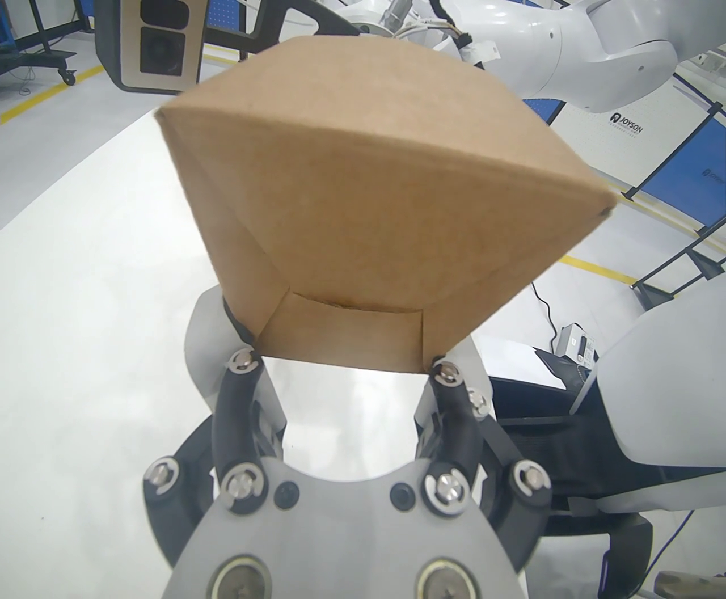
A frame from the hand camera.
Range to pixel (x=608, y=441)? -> About 0.496m.
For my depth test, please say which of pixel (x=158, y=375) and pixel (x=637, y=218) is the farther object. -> Pixel (x=637, y=218).
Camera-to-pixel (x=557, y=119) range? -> Close to 2.502m.
